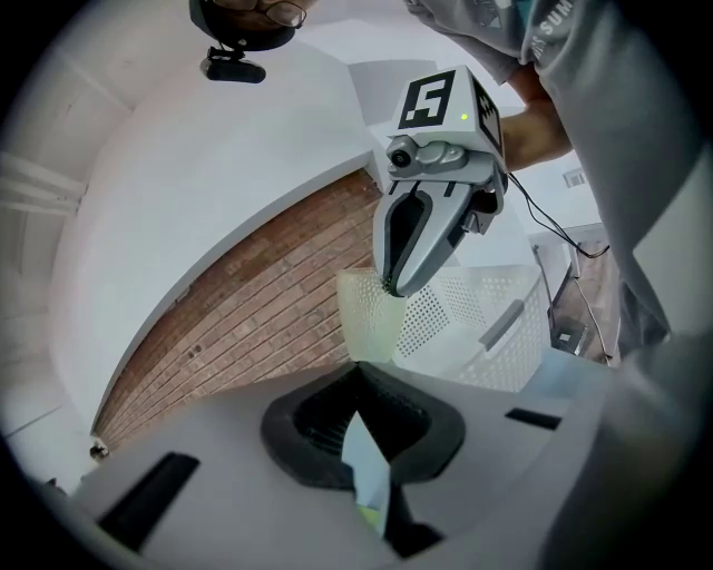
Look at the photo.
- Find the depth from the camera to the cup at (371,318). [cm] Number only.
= 14
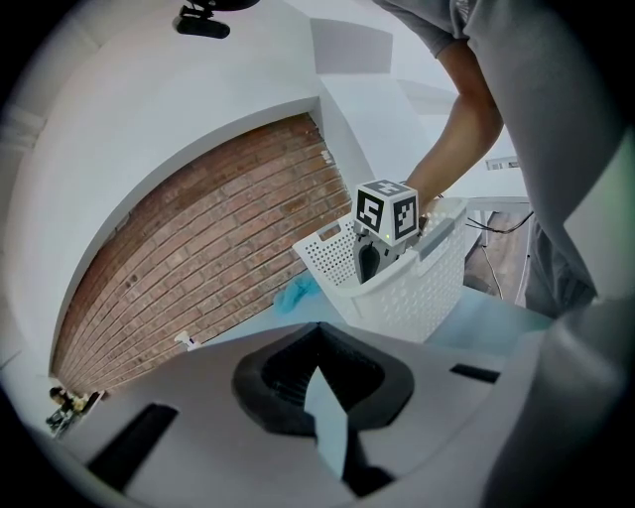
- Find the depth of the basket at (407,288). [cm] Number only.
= 15
